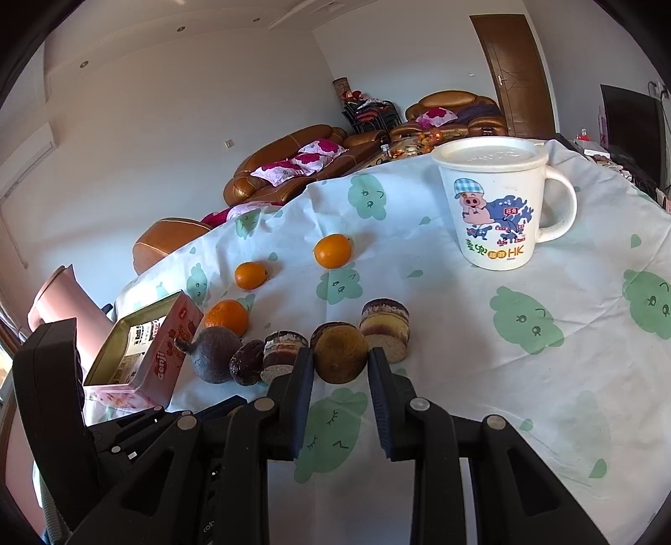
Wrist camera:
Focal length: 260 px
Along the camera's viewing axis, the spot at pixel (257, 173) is 231.5 cm out.
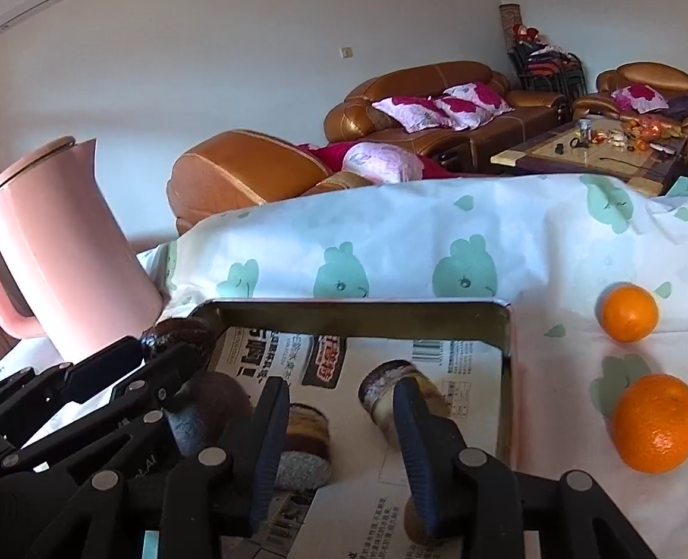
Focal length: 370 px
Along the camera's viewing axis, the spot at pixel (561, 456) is 13.0 cm out.
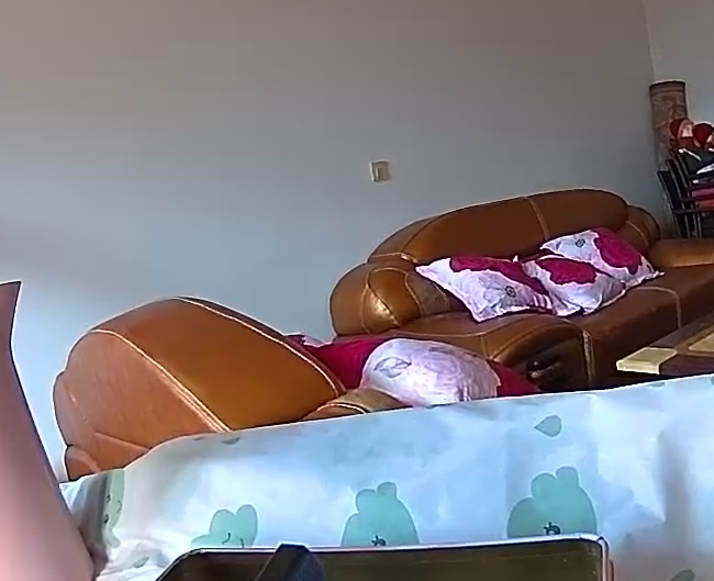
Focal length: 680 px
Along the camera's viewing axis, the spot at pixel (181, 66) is 250.1 cm out.
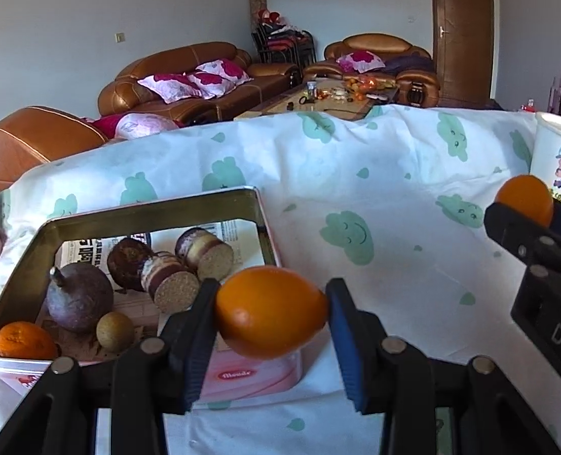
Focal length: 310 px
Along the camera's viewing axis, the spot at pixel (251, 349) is 9.7 cm out.
